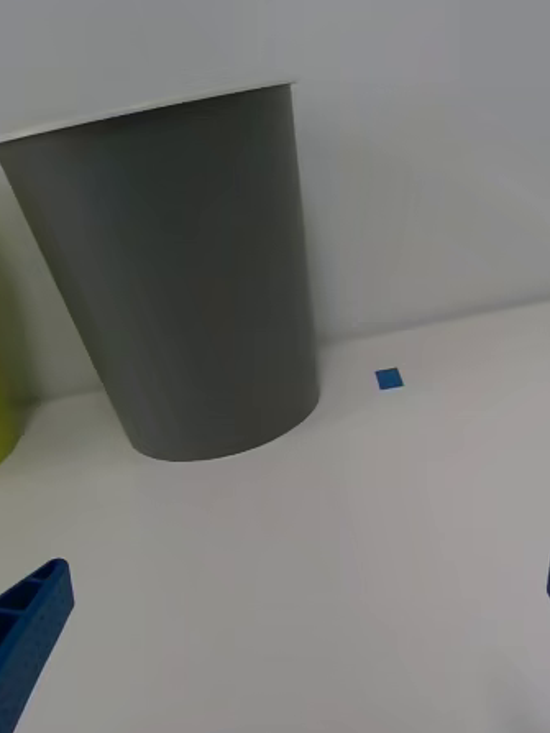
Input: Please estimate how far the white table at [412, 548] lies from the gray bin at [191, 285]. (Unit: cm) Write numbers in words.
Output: twenty centimetres
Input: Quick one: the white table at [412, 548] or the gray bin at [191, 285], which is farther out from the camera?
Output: the gray bin
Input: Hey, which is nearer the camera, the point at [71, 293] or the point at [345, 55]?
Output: the point at [71, 293]
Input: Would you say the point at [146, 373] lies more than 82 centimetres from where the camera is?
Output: no
